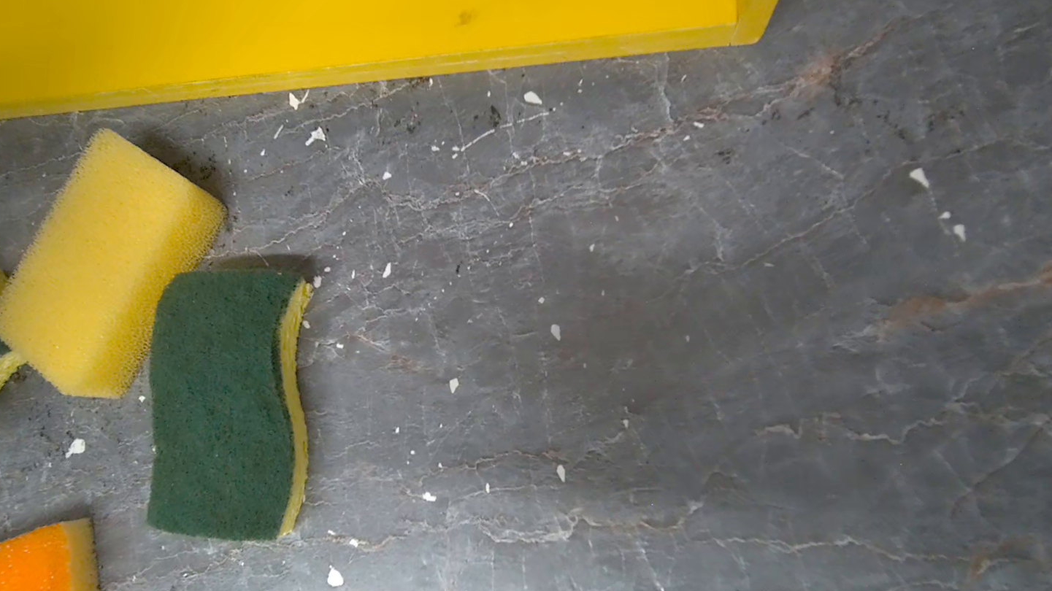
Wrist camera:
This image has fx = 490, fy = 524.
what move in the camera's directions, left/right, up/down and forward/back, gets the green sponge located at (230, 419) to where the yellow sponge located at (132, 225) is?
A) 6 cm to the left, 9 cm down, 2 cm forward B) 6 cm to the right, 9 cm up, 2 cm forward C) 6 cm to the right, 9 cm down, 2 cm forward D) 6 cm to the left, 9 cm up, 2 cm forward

D

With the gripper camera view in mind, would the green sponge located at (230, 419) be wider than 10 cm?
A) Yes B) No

B

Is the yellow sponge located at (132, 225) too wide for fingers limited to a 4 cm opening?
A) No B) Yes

B

